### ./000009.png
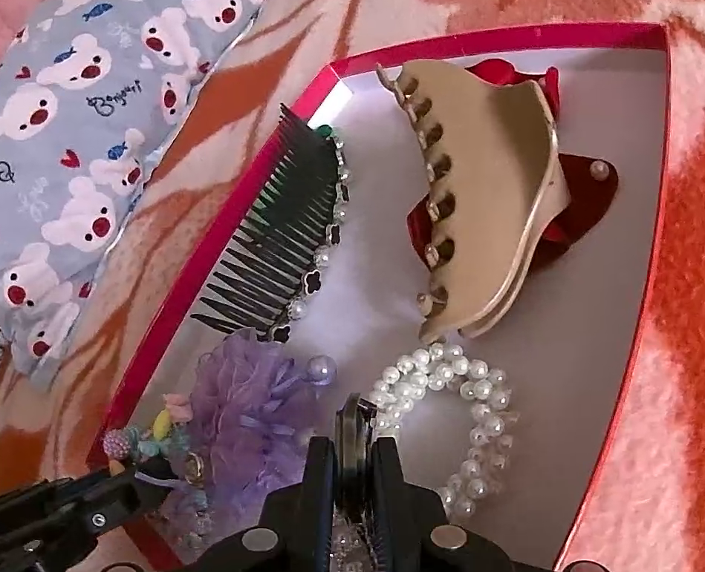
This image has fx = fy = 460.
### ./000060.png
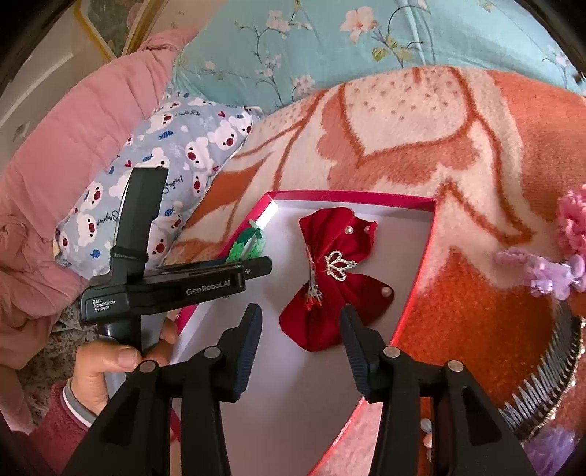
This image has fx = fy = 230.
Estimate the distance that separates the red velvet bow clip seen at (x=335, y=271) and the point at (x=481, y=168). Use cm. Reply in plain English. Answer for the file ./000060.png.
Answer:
The red velvet bow clip seen at (x=335, y=271) and the point at (x=481, y=168) are 19.6 cm apart.
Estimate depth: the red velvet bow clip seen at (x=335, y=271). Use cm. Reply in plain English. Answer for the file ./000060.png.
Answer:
The camera sees the red velvet bow clip seen at (x=335, y=271) at a depth of 17.9 cm.
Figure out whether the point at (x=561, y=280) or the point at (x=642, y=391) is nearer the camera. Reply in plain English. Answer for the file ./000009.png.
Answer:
Between the point at (x=642, y=391) and the point at (x=561, y=280), the one more in the foreground is the point at (x=642, y=391).
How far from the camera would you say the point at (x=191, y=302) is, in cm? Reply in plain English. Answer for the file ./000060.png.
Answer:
From where the picture was taken, the point at (x=191, y=302) is about 13.1 cm away.
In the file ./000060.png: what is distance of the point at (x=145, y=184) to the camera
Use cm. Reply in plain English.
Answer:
The camera is separated from the point at (x=145, y=184) by 12.3 cm.
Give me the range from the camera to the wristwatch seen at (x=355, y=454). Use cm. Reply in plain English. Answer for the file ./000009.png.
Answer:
The distance between the lens and the wristwatch seen at (x=355, y=454) is 11.3 cm.
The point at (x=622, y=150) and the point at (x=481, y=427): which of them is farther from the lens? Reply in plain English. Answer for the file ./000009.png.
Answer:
Of the point at (x=622, y=150) and the point at (x=481, y=427), the more remote from the camera is the point at (x=622, y=150).
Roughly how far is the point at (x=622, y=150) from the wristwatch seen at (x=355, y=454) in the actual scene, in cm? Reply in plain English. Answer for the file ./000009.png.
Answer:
A string stretched from the point at (x=622, y=150) to the wristwatch seen at (x=355, y=454) would measure 15.1 cm.
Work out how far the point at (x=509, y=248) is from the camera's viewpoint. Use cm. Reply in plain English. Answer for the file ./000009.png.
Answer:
Seen from the camera, the point at (x=509, y=248) lies at a depth of 13.1 cm.
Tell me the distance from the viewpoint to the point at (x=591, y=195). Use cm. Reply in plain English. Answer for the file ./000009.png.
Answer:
Seen from the camera, the point at (x=591, y=195) lies at a depth of 15.1 cm.
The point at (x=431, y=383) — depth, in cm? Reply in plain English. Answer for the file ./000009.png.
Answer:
The distance from the camera to the point at (x=431, y=383) is 14.0 cm.
